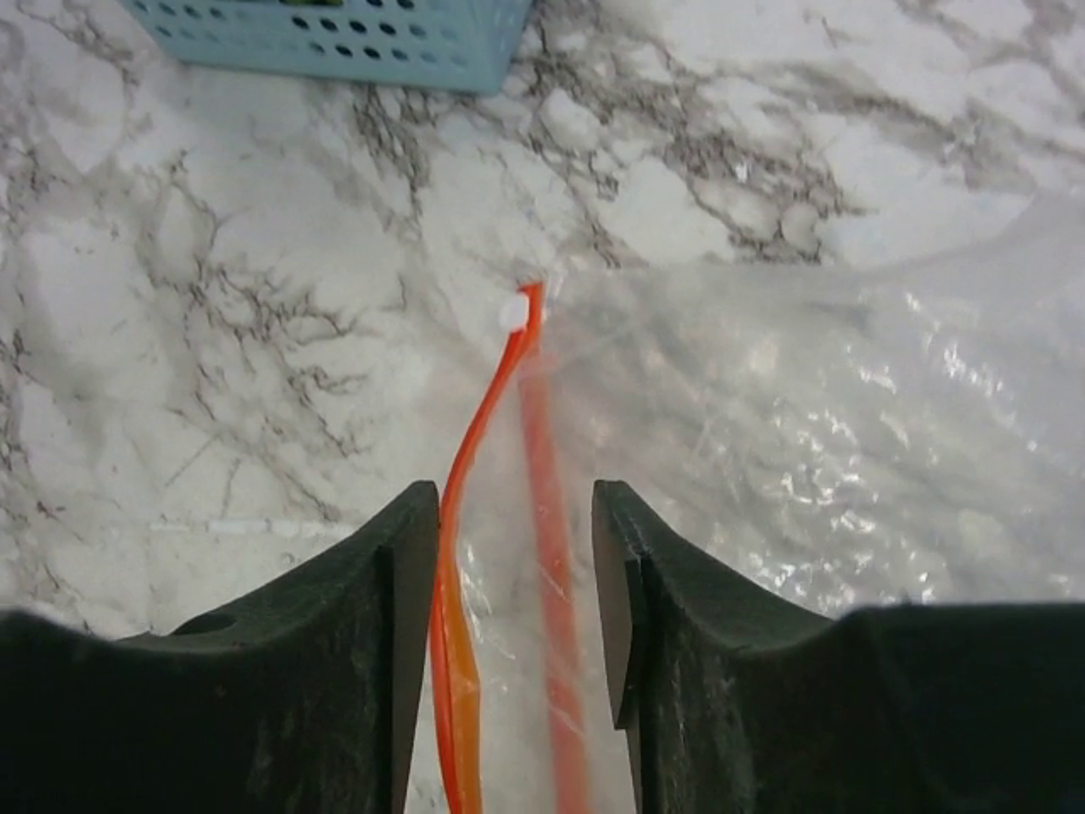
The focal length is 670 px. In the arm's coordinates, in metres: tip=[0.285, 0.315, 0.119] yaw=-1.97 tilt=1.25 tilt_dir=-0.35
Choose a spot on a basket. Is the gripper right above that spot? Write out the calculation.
Basket: pixel (431, 43)
Going straight down, the gripper lands at: (566, 559)
Offset right in the picture: about -0.049 m
Offset up in the picture: about 0.220 m
Picture right, in the arm's axes = (cos(yaw), sin(yaw)) = (cos(-1.97), sin(-1.97)) = (-0.389, -0.921)
Picture up, in the arm's axes = (-sin(yaw), cos(yaw)) = (0.921, -0.389)
Move = offset right * picture right + offset up * picture up = -0.049 * (-0.389, -0.921) + 0.220 * (0.921, -0.389) = (0.222, -0.040) m
Goal = tip + move = (0.285, 0.315) + (0.222, -0.040) = (0.507, 0.275) m
Length of the move = sqrt(0.222^2 + (-0.040)^2) = 0.226 m
Lined up (within 0.02 m)? 0.226 >= 0.02, so no
